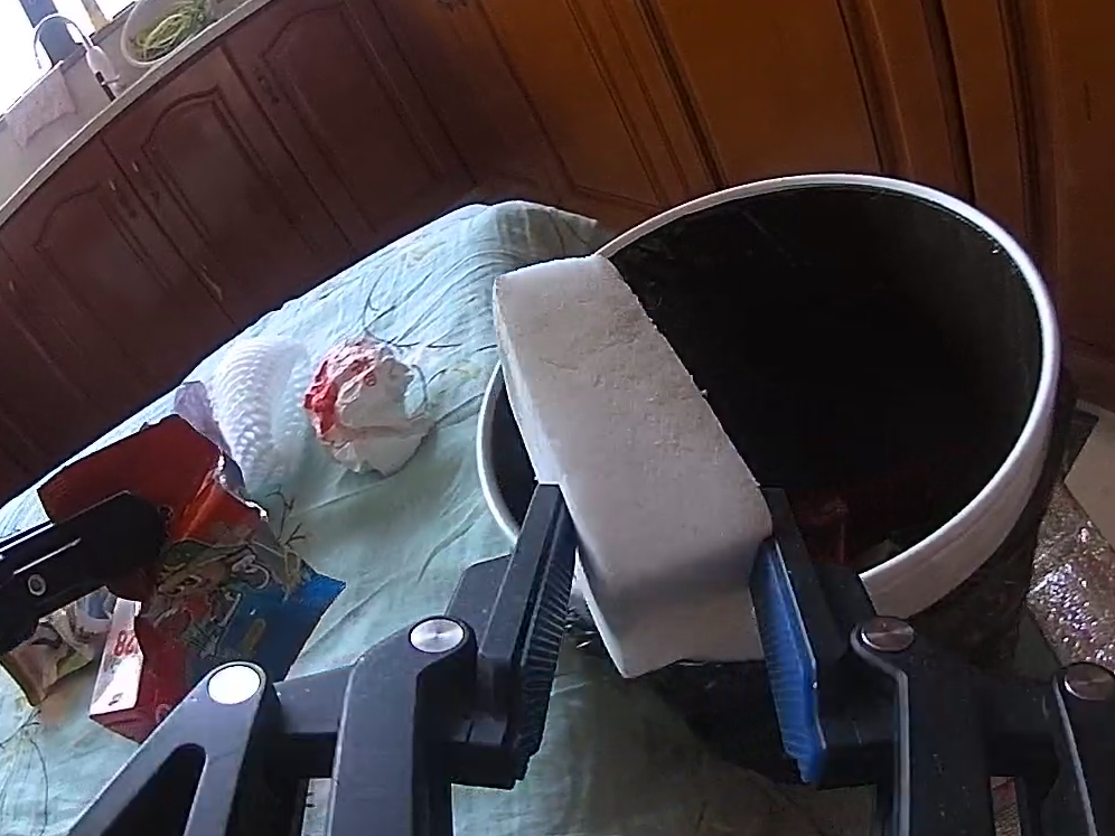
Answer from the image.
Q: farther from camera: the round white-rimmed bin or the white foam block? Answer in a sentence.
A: Of the round white-rimmed bin and the white foam block, the camera is farther from the round white-rimmed bin.
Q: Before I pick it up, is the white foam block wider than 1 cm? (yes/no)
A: yes
